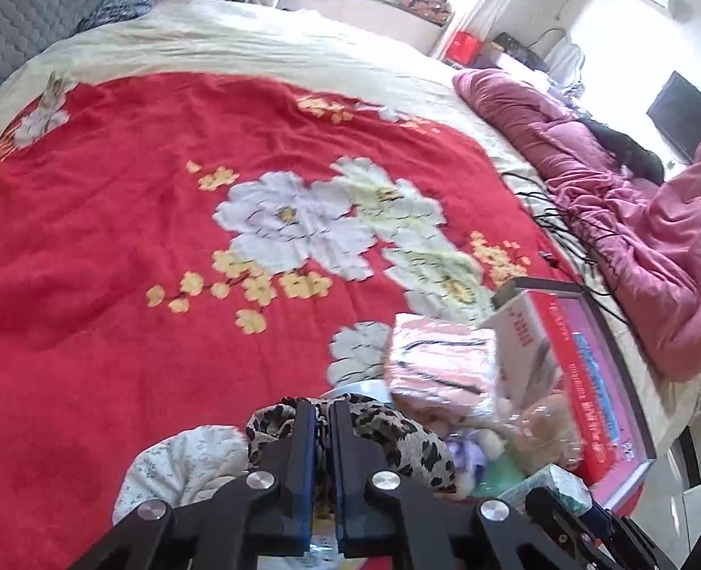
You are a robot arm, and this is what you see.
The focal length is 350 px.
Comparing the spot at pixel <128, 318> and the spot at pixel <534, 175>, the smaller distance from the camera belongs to the spot at pixel <128, 318>.
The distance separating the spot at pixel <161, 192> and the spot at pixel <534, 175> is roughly 35.5 in.
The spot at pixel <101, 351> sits 7.6 in from the camera.
